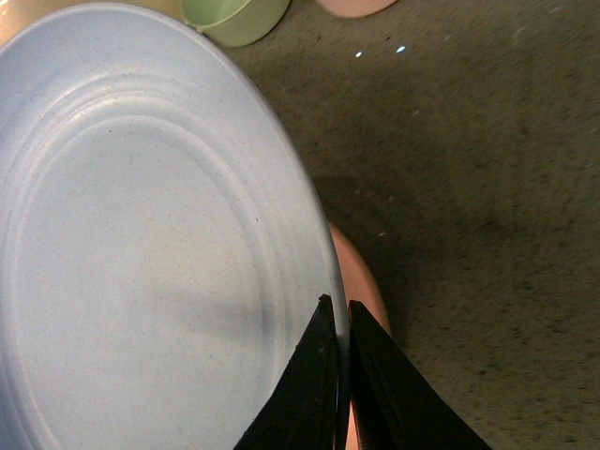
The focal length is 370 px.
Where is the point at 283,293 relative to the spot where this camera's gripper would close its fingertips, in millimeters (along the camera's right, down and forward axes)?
(-13, -2, 21)

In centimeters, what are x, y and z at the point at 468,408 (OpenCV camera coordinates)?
(9.1, 9.7, 20.1)

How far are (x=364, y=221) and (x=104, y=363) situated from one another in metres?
0.175

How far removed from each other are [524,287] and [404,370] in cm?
16.2

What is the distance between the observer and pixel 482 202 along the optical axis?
224mm

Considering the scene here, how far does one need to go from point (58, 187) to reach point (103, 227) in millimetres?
35

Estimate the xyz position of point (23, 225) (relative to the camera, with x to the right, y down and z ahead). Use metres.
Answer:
(-0.132, -0.002, 0.177)

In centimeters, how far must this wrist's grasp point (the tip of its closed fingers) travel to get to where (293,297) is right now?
2.1

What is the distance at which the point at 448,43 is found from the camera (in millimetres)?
263

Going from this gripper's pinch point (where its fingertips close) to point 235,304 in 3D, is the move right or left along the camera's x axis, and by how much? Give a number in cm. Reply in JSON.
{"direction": "left", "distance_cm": 3.0}

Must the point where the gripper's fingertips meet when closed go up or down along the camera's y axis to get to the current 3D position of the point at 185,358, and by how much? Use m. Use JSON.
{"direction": "down", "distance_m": 0.025}

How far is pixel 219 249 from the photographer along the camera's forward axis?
13.2 cm

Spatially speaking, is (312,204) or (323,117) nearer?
(312,204)

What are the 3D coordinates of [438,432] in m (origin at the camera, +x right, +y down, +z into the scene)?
(0.022, 0.033, 0.060)

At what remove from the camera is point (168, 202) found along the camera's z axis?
0.141 m

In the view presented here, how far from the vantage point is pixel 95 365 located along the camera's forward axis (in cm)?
15.7

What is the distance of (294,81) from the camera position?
12.85 inches

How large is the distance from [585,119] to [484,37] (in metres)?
0.089

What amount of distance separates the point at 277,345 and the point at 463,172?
0.174 m

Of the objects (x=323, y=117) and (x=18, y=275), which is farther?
(x=323, y=117)

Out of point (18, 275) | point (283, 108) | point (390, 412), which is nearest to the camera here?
point (390, 412)

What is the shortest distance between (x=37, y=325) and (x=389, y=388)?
175 millimetres

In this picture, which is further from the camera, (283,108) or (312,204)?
(283,108)

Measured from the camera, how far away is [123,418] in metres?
0.149

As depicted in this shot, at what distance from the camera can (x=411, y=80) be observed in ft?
0.889

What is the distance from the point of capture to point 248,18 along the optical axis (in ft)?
1.094

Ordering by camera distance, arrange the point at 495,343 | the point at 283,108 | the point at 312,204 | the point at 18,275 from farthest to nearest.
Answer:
the point at 283,108 → the point at 495,343 → the point at 18,275 → the point at 312,204
